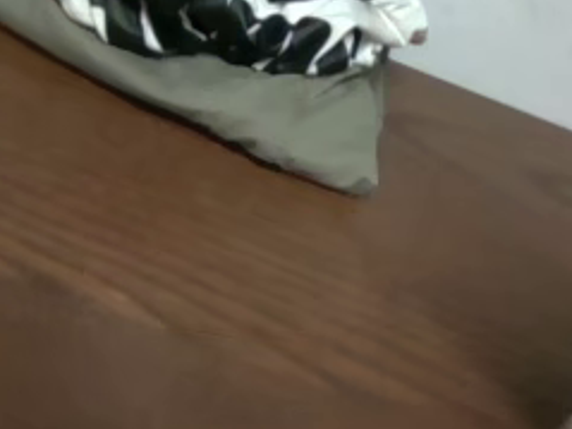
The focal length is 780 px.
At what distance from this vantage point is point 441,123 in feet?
1.82

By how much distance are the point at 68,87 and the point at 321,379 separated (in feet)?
0.73

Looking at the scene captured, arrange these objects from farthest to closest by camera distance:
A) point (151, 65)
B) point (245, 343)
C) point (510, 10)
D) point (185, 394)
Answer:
point (510, 10) → point (151, 65) → point (245, 343) → point (185, 394)

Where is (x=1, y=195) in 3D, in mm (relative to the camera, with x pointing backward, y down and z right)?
(-354, -9, -127)

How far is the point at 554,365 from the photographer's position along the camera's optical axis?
390mm

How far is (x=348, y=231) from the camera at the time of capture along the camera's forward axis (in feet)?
1.38

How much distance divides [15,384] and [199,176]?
0.16 m

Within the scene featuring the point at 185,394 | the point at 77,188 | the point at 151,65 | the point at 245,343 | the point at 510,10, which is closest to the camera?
the point at 185,394

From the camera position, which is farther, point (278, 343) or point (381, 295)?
point (381, 295)

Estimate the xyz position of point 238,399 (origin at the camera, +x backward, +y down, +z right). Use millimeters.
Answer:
(-311, 71, -18)

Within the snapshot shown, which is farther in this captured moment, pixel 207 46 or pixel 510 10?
pixel 510 10

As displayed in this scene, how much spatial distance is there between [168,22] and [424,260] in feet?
0.62

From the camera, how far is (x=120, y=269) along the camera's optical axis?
0.34 meters

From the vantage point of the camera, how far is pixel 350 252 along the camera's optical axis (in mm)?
407

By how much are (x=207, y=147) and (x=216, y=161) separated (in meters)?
0.01

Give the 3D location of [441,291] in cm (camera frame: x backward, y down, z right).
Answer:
(-40.6, 3.9, 8.1)

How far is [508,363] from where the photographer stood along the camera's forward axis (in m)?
0.38

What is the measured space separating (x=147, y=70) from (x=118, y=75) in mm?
16

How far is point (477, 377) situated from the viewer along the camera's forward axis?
0.36 metres

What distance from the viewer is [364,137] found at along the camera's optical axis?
448 mm

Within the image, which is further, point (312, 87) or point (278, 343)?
point (312, 87)

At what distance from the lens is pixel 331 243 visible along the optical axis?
0.41 metres
